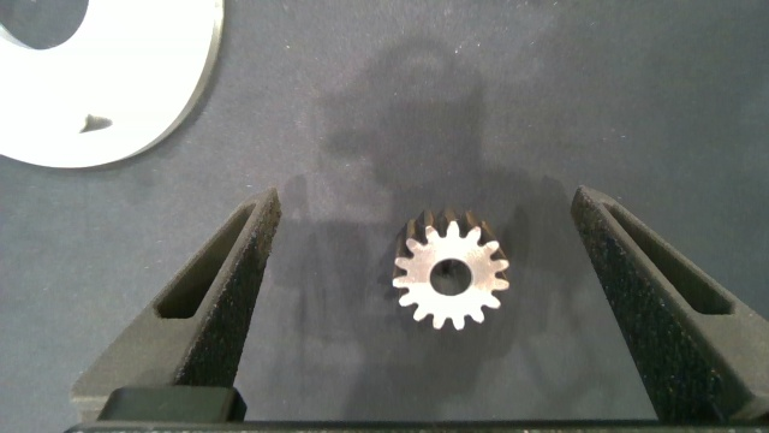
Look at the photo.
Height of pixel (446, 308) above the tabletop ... 2.4 cm
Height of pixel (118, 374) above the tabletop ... 10.2 cm
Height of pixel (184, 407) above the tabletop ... 10.8 cm
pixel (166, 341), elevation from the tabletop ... 9.5 cm
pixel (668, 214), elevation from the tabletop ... 0.0 cm
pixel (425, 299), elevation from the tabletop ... 2.5 cm
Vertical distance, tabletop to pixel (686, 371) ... 8.8 cm
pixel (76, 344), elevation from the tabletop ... 0.0 cm
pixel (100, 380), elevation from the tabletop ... 10.4 cm
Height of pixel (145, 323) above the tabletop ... 9.2 cm
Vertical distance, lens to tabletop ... 15.5 cm
